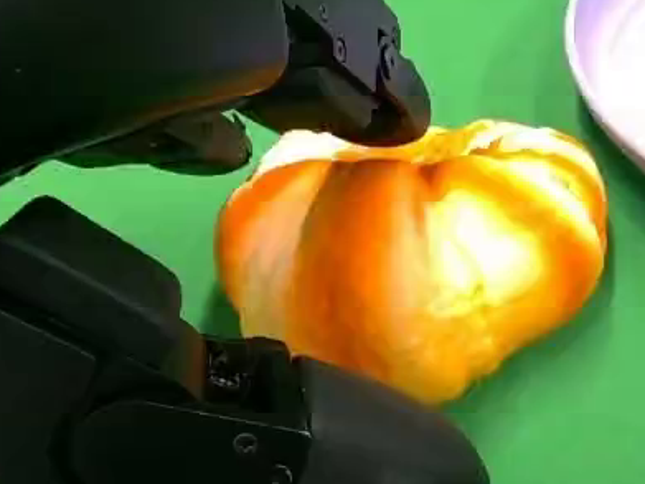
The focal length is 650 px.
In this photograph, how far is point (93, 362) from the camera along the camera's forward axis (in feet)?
0.27

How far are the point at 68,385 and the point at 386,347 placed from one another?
7.8 cm

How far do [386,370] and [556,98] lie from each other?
137mm

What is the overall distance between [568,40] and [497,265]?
0.330ft

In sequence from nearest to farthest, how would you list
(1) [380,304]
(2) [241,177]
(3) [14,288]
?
(3) [14,288], (1) [380,304], (2) [241,177]

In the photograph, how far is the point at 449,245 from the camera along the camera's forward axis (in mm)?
148

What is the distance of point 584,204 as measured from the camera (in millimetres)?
162

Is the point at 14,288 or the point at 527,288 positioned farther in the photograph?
the point at 527,288

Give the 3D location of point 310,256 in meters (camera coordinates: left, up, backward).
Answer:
(0.003, -0.004, -0.153)

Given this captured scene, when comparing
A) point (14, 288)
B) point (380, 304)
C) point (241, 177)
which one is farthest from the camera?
point (241, 177)

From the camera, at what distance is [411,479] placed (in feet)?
0.30

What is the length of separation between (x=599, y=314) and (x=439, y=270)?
5.7cm

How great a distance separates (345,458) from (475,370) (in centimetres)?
7.0

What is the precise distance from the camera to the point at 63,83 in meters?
0.06

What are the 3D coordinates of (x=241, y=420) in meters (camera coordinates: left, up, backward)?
(0.011, -0.023, -0.084)

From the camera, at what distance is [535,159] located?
16.5cm

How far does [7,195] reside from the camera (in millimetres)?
277

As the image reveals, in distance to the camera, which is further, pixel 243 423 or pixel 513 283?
pixel 513 283

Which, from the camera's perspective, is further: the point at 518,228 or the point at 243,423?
the point at 518,228

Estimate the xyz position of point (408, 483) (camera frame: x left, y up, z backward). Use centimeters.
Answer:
(-1.2, -3.5, -9.2)

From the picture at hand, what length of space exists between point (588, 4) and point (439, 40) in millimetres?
64

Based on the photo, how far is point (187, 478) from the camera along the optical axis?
0.09 meters

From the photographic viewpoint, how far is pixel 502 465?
15.4cm
